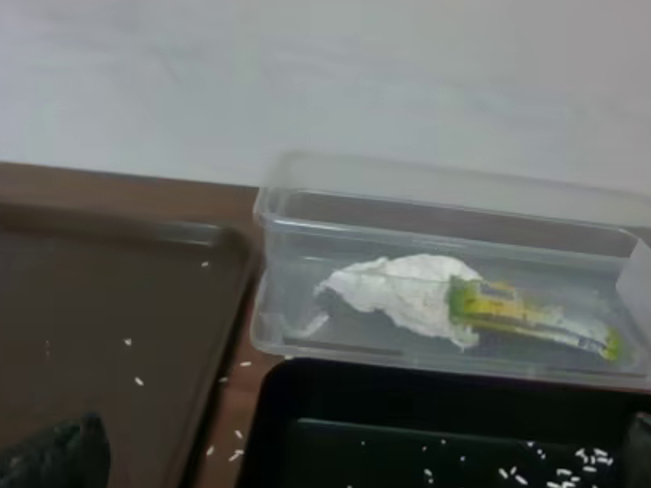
Report the depth value at the black tray located at [359, 424]. [centimetres]
The depth is 31.2cm.
By how much should the gripper move forward to bring its tips level with the brown tray located at [7, 293] in centimetres?
Something like 26.7cm.
Sideways, where's the brown tray located at [7, 293] compared to the fingertips in centimetres?
About 26.2cm to the left.
